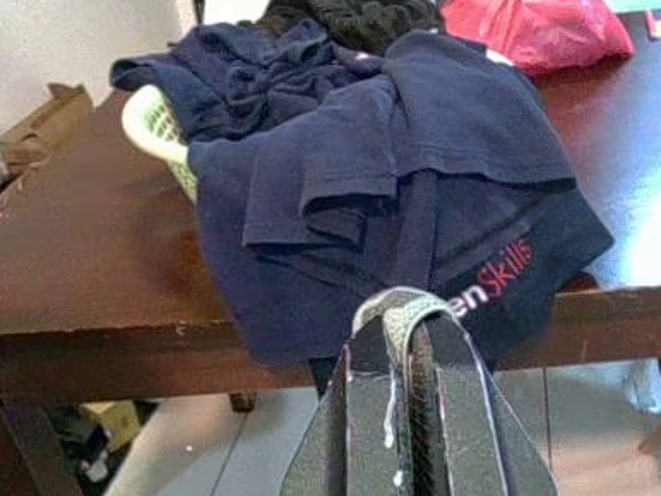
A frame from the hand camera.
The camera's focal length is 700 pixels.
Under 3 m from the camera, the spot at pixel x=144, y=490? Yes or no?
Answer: Yes
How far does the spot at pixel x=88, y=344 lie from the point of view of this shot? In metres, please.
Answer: About 0.458 m.
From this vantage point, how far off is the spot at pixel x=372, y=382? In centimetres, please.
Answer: It's roughly 8.7 cm from the lens.
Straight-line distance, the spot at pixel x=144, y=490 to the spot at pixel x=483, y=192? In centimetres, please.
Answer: 99.4 cm
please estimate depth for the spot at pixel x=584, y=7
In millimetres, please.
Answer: Looks like 732 mm.
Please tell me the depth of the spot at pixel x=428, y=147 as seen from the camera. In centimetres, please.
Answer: 37.6 cm or so.
